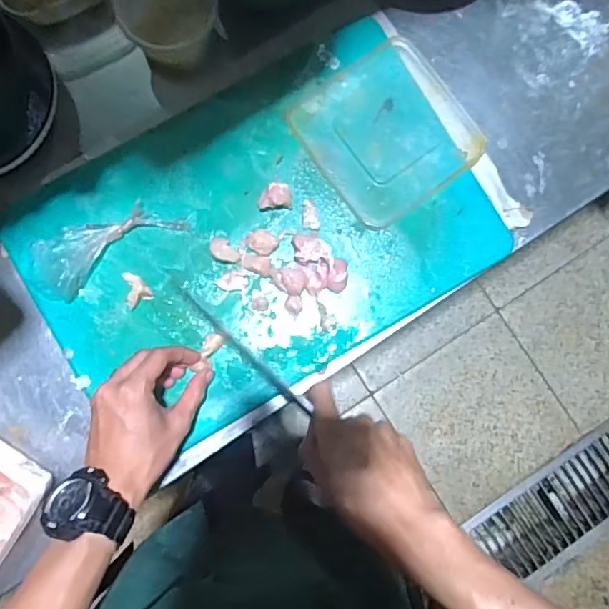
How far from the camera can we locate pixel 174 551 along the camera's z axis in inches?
18.65

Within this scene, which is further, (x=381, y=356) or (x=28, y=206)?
(x=381, y=356)

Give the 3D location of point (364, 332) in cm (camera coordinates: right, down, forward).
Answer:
(6.0, 2.8, 52.5)

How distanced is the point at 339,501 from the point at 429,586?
3.30 inches

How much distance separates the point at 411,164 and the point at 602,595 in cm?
128.8

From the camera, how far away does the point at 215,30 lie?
1.829 ft

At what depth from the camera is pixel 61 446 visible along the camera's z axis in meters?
0.507

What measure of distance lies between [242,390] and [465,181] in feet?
1.034

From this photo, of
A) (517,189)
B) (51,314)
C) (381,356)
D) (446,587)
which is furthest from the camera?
(381,356)

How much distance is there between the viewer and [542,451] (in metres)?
1.309

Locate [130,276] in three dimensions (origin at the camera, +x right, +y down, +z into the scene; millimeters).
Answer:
(-171, -28, 513)

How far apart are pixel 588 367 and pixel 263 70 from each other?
1.170 metres

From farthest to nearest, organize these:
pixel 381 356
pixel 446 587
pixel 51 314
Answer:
pixel 381 356 → pixel 51 314 → pixel 446 587

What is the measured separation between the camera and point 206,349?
505 mm

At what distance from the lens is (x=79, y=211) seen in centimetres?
51.9

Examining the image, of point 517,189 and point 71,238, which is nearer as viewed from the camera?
point 71,238

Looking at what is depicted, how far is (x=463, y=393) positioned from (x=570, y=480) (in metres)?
0.348

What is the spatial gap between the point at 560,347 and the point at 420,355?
0.361 meters

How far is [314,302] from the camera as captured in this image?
1.703 feet

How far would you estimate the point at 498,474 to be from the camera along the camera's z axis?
1.301 m

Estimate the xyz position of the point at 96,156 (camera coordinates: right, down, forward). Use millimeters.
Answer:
(-213, -151, 535)

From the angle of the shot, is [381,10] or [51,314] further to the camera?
[381,10]

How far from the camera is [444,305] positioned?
135.2 cm
